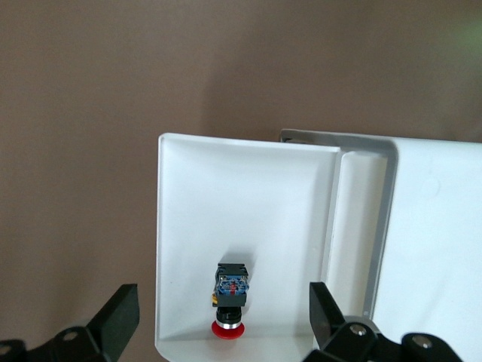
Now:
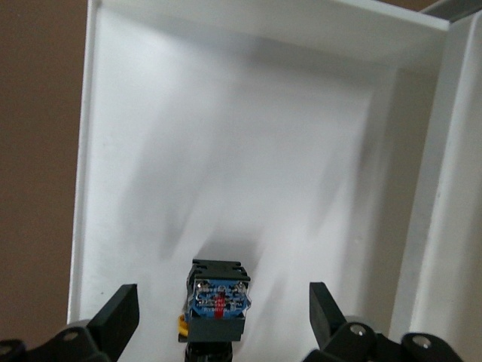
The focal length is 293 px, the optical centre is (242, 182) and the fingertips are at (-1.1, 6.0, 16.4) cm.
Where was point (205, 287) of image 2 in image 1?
[224, 279]
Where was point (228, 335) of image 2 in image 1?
[238, 303]
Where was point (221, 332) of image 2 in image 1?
[234, 302]
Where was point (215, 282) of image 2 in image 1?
[230, 276]
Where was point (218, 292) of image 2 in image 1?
[232, 281]
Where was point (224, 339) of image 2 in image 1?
[236, 305]
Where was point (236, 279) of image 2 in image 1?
[241, 274]
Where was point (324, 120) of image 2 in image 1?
[289, 185]
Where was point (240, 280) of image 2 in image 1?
[243, 275]
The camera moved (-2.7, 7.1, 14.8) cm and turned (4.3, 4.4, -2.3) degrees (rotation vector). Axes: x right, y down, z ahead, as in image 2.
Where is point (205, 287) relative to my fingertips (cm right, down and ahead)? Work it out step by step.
Match in image 1: (224, 279)
Lens distortion: small
With the camera's turn undone = (224, 279) rotated by (-4.3, -4.4, 2.3) degrees = (196, 304)
Disparity in y = 304 - 287 = 17 px
Pixels from centre = 304 - 182 = 122 px
Depth = (focal length * move down - pixels from centre * move ahead) / disparity = (293 * 7.1 - 122 * 14.8) / 17 = (2080.3 - 1805.6) / 17 = 274.7 / 17 = 16.2 cm
Right of the camera = (x - centre x) * depth / focal length = (205 - 242) * 16.2 / 293 = -2.0 cm
Down from the camera = (y - centre y) * depth / focal length = (287 - 182) * 16.2 / 293 = 5.8 cm
From the fingertips = (right, down, depth) - fingertips = (-2.0, 5.8, 16.2) - (-1.1, 6.0, 16.4) = (-0.9, -0.2, -0.2) cm
Between the fingers? yes
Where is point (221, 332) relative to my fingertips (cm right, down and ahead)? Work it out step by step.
Match in image 1: (234, 302)
Lens distortion: small, but there's too little parallax to triangulate reliably
Depth by eye ~ 17.0 cm
Right of the camera = (x - centre x) * depth / focal length = (221 - 242) * 17.0 / 293 = -1.2 cm
Down from the camera = (y - centre y) * depth / focal length = (332 - 182) * 17.0 / 293 = 8.7 cm
From the fingertips = (right, down, depth) - fingertips = (-1.2, 8.7, 17.0) - (-1.1, 6.0, 16.4) = (-0.1, 2.7, 0.6) cm
Between the fingers? no
